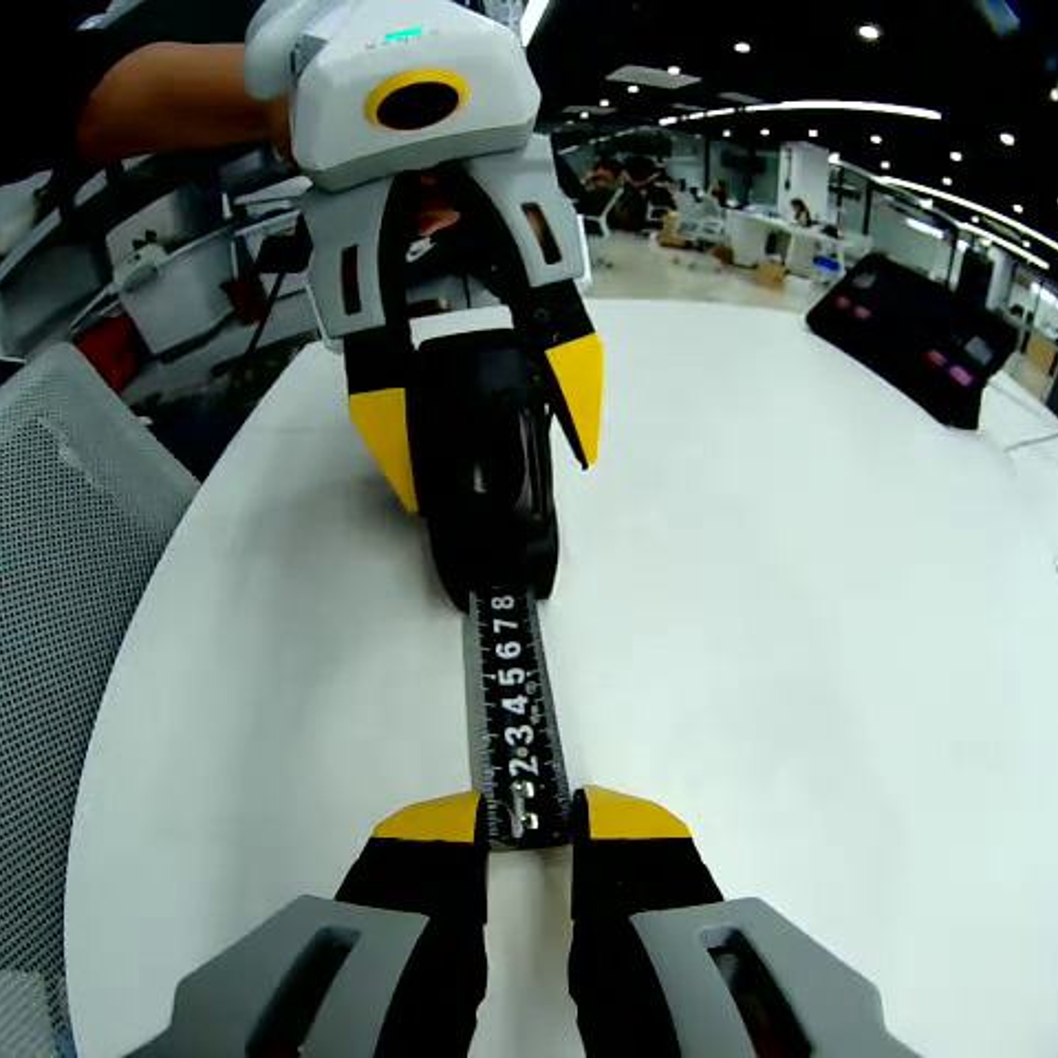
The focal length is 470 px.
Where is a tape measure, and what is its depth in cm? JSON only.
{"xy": [523, 783], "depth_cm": 11.5}
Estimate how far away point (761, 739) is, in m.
0.130
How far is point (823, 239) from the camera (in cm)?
277.8
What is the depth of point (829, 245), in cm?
280.9
